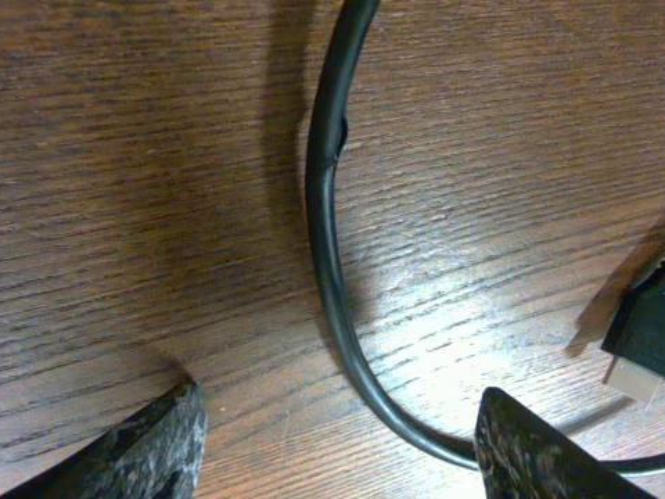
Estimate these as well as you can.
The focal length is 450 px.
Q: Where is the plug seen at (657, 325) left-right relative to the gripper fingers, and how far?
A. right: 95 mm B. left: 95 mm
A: A
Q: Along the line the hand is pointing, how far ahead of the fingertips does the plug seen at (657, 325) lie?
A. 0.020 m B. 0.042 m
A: B
